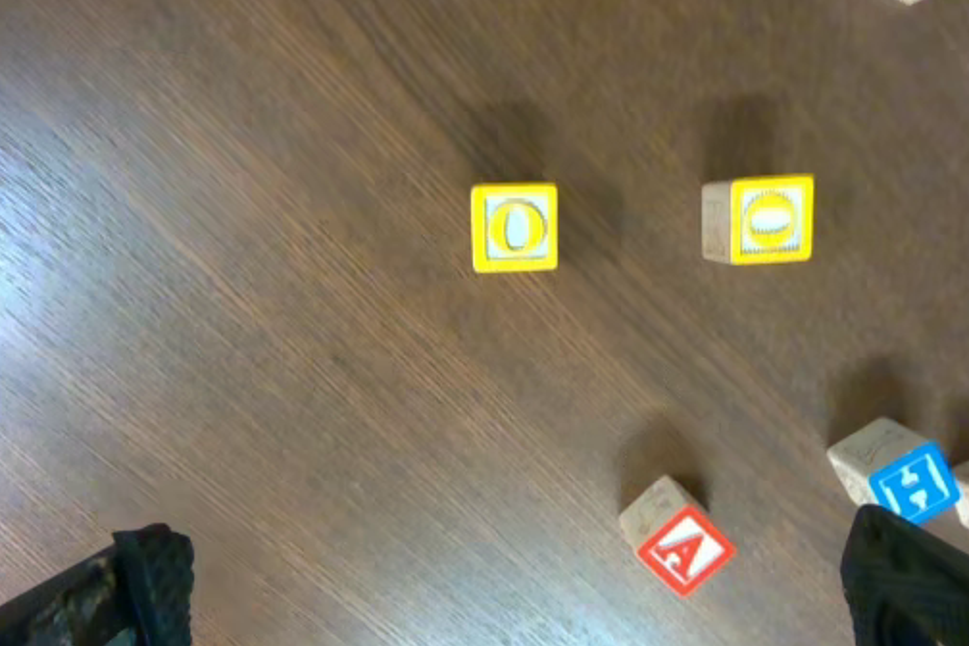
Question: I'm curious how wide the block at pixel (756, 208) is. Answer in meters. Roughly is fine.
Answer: 0.04m.

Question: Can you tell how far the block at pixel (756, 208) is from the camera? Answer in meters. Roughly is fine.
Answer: 0.22m.

